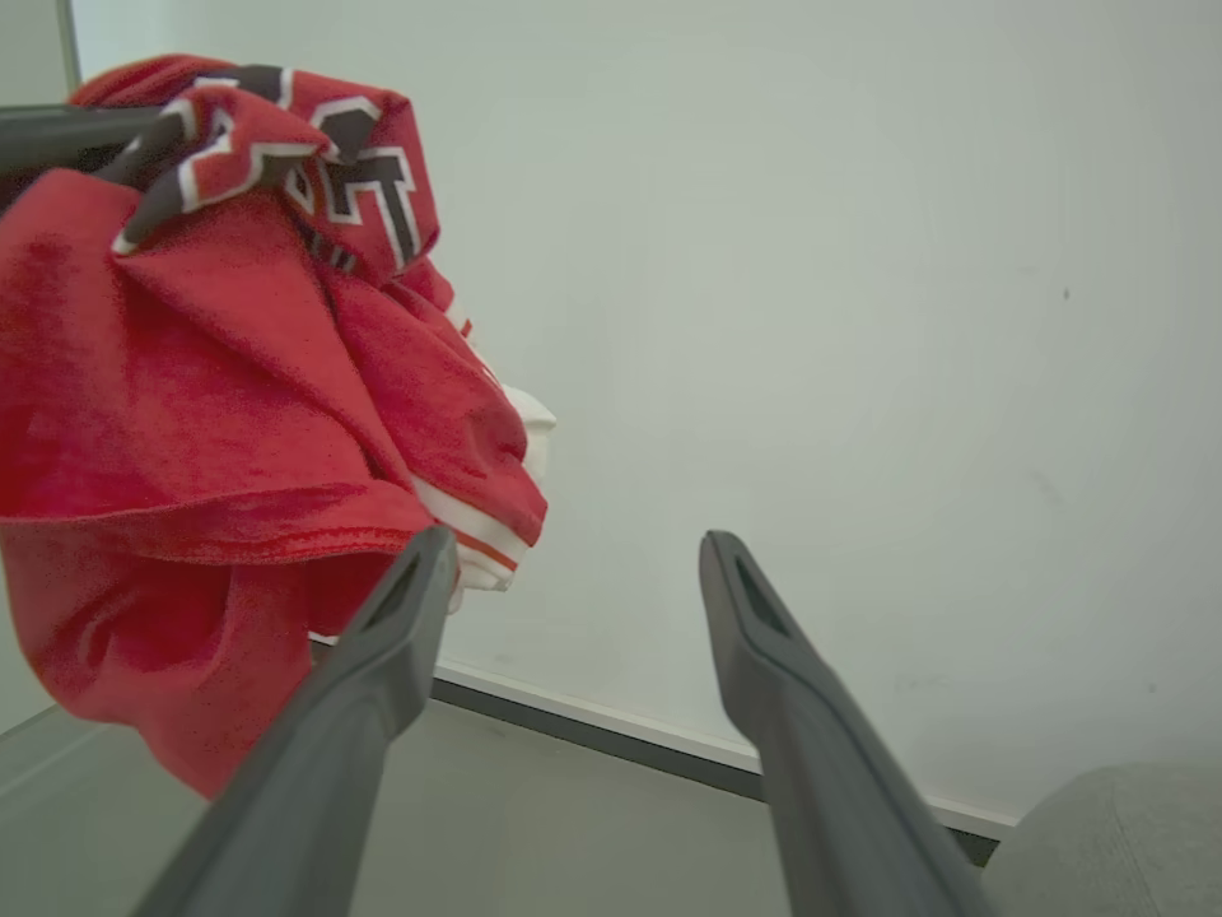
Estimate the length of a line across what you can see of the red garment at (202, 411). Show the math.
True span ≈ 13.8 cm
Edges: (8, 582), (433, 209)
Span in the image = √((433 − 8)² + (582 − 209)²) = 565 px
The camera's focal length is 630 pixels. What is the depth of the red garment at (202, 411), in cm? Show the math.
Depth = focal length × true span ÷ span in the image = 630 × 13.8 ÷ 565 = 15.4 cm
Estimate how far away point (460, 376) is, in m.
0.173
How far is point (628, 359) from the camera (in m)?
0.647
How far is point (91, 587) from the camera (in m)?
0.145
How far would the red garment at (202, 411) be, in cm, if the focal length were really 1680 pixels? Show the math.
Depth = focal length × true span ÷ span in the image = 1680 × 13.8 ÷ 565 = 41.0 cm
